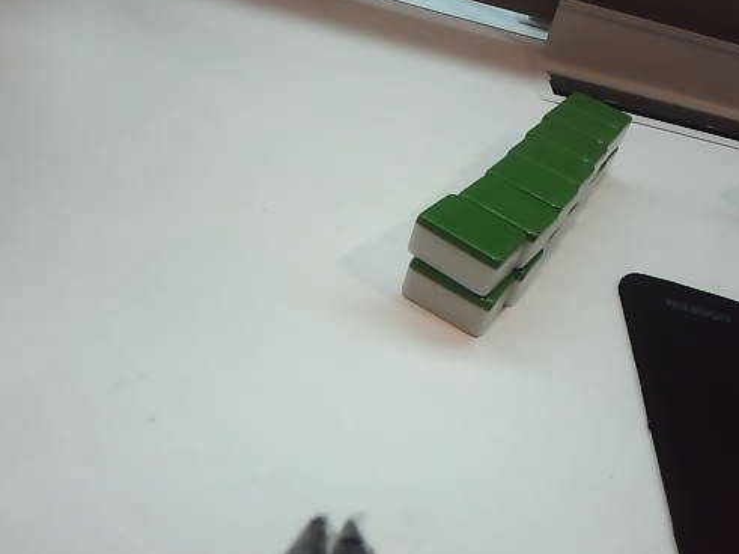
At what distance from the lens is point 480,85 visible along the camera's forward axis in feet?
1.83

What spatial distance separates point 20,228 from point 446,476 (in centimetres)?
21.1

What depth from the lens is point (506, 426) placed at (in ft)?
0.91

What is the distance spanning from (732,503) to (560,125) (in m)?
0.24

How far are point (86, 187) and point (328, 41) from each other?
0.927 feet

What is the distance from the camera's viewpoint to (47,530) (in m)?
0.21

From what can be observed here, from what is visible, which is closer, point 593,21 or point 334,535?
point 334,535

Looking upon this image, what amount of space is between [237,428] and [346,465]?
0.137ft

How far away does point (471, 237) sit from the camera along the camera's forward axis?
299 mm

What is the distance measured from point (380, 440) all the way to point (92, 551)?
10.2cm

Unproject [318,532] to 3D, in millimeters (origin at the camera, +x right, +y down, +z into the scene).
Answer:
(-17, 83, 224)

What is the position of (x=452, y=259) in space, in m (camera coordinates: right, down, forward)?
(0.037, -0.008, 0.301)

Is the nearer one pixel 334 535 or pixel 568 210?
pixel 334 535

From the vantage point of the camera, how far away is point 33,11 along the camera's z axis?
47.5 cm

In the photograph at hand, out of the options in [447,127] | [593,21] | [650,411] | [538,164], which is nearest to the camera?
[650,411]

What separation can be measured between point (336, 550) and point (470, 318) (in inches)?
5.00

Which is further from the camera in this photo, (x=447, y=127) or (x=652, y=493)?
(x=447, y=127)

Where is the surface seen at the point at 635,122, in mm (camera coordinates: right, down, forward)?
(225, -130, 570)

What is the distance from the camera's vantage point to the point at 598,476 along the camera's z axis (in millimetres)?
267

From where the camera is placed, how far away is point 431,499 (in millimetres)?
243

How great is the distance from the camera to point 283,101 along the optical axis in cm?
45.7

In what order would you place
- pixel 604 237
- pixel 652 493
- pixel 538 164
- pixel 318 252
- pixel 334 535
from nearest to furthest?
1. pixel 334 535
2. pixel 652 493
3. pixel 318 252
4. pixel 538 164
5. pixel 604 237

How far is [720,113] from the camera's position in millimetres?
641
